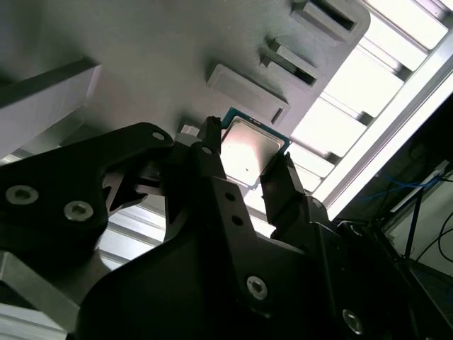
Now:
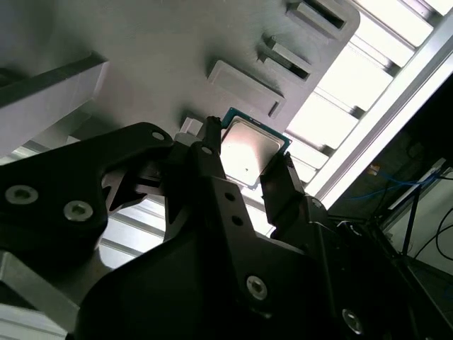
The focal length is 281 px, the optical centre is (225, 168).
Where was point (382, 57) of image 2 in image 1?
[392, 60]
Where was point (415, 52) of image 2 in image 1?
[428, 55]
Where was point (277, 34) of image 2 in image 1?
[281, 36]
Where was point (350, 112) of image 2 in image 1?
[357, 118]
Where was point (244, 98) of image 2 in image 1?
[246, 104]
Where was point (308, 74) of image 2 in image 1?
[314, 79]
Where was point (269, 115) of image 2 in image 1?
[272, 122]
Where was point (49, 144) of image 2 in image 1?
[40, 151]
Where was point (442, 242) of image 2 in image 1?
[444, 245]
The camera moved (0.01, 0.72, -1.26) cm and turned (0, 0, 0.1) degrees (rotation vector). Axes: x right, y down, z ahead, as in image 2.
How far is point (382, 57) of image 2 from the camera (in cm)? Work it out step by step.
In image 1: (392, 60)
Lens distortion: small
With the camera's turn undone = (392, 60) rotated by (0, 0, -0.1) degrees = (392, 60)
Shift in x = 392 - 382 = 10 px
Pixels from centre = 392 - 225 = 167 px
Depth = (focal length * move right - pixels from centre * move ahead) / shift = (281 * 0.01 - 167 * (-1.26)) / 10 = (2.81 - (-210.42)) / 10 = 213.23 / 10 = 21.3 cm
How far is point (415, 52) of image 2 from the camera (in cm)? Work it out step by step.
In image 1: (428, 55)
Lens distortion: small
With the camera's turn undone = (428, 55) rotated by (0, 0, -0.1) degrees = (428, 55)
Shift in x = 428 - 415 = 13 px
Pixels from centre = 428 - 225 = 203 px
Depth = (focal length * move right - pixels from centre * move ahead) / shift = (281 * 0.01 - 203 * (-1.26)) / 13 = (2.81 - (-255.78)) / 13 = 258.59 / 13 = 19.9 cm
